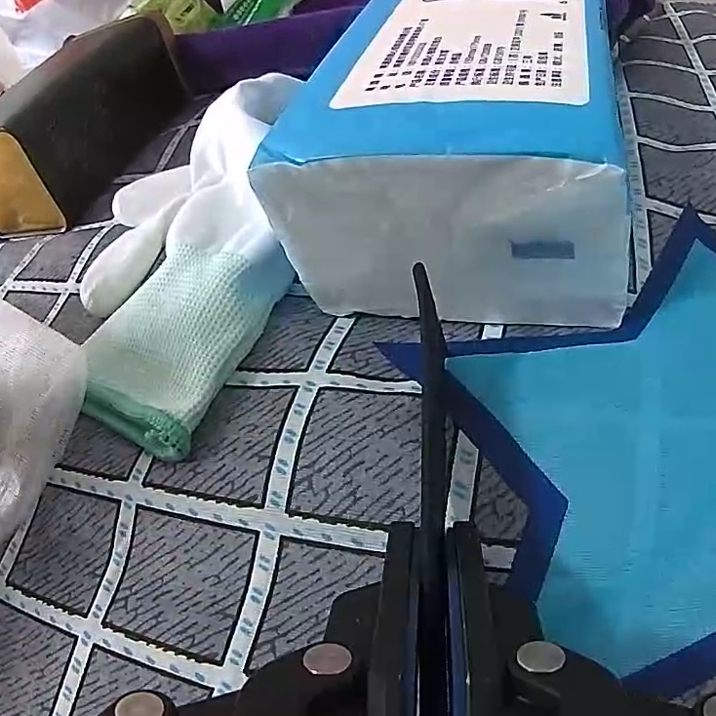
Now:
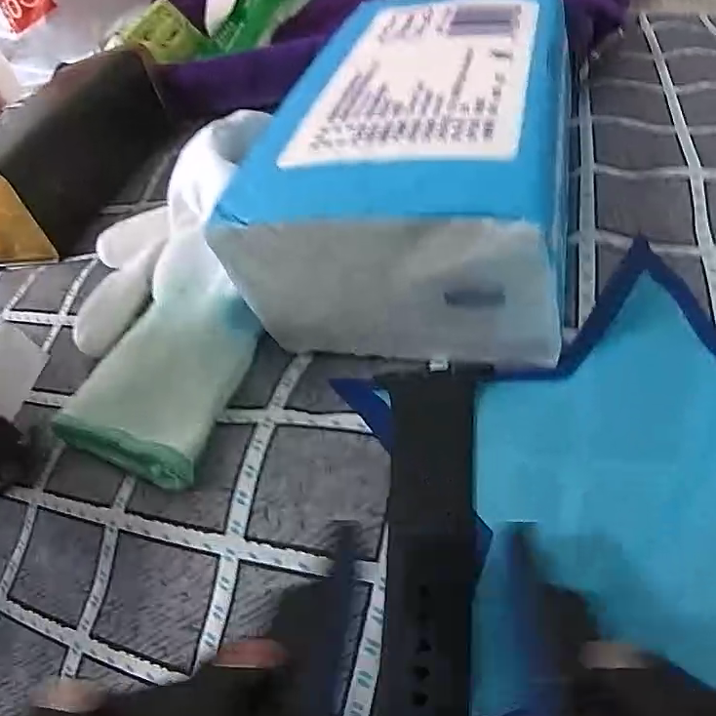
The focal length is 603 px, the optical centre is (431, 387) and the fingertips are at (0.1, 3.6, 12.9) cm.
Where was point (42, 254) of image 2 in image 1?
[49, 223]
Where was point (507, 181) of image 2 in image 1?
[583, 125]
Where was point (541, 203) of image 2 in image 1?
[617, 149]
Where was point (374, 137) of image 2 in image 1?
[434, 81]
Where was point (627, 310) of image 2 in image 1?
[685, 275]
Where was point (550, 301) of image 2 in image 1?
[622, 255]
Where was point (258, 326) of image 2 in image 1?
[286, 286]
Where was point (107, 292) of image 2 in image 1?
[120, 248]
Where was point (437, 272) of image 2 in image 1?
[505, 218]
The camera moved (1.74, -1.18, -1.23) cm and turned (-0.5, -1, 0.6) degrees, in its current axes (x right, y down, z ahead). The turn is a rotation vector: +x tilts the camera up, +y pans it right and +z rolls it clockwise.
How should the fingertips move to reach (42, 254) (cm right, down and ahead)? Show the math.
Same point in image 1: (49, 223)
Lens distortion: too large to triangulate
Depth by eye ≈ 25.3 cm
Right of the camera ≈ -19.7 cm
Down from the camera ≈ -6.7 cm
From the fingertips = (right, down, depth) - fingertips = (-19.7, -6.7, 25.3) - (0.1, 3.6, 12.9) = (-19.8, -10.3, 12.4) cm
If I closed now, would that point be between the fingertips? no
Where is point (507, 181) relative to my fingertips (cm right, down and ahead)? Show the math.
Same point in image 1: (583, 125)
Lens distortion: too large to triangulate
Depth by eye ≈ 13.1 cm
Right of the camera ≈ 1.7 cm
Down from the camera ≈ -4.7 cm
From the fingertips = (right, down, depth) - fingertips = (1.7, -4.7, 13.1) - (0.1, 3.6, 12.9) = (1.6, -8.3, 0.2) cm
If I closed now, would that point be between the fingertips? no
